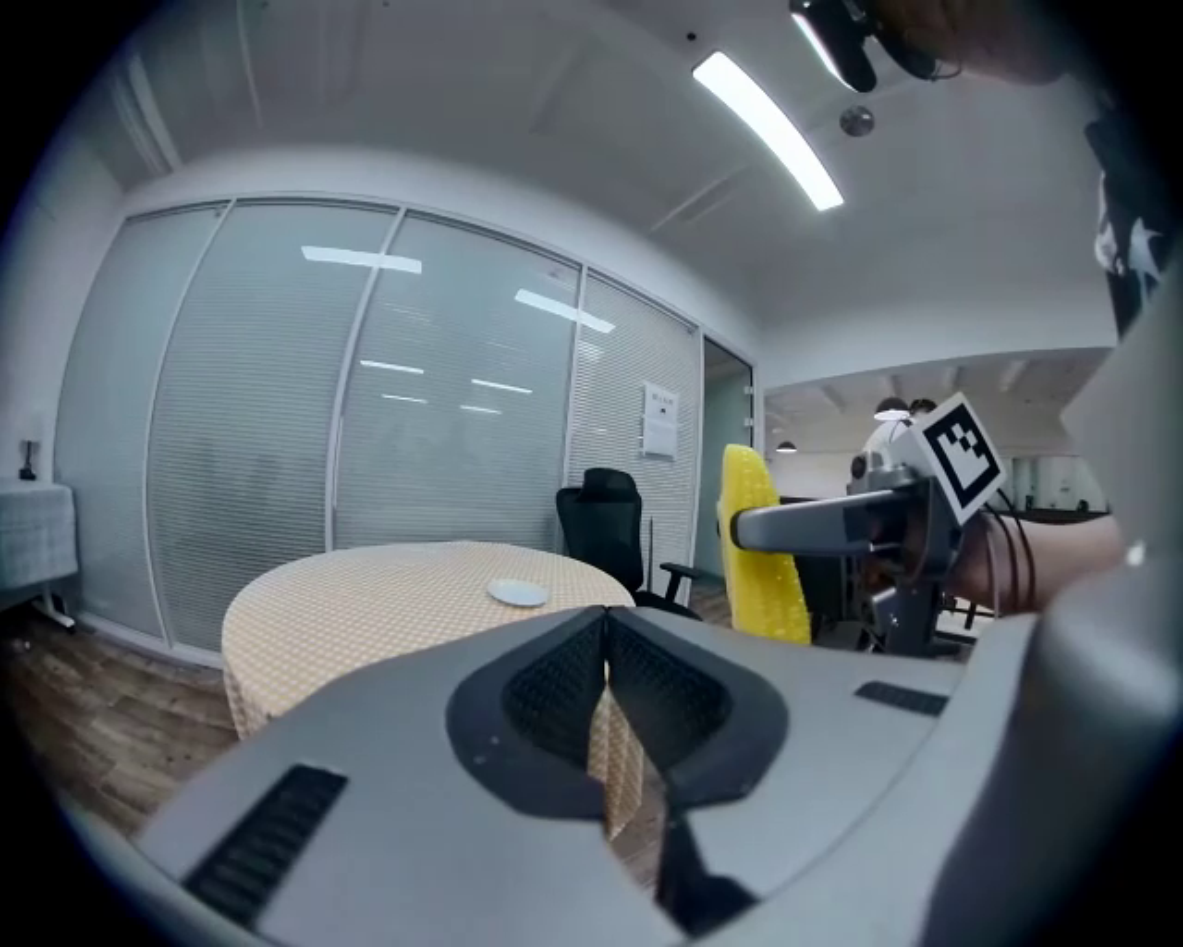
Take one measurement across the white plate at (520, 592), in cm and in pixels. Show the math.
Actual span ≈ 14.6 cm
Edge pixels: (488, 592), (548, 592)
Apparent span = 548 - 488 = 60 px
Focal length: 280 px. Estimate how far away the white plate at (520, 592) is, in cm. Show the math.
Depth = focal length * actual span / apparent span = 280 * 14.6 / 60 = 68.1 cm
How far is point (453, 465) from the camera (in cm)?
118.2
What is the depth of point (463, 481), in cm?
120.4
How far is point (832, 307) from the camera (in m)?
2.00
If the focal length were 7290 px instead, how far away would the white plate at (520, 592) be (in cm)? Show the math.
Depth = focal length * actual span / apparent span = 7290 * 14.6 / 60 = 1773.9 cm
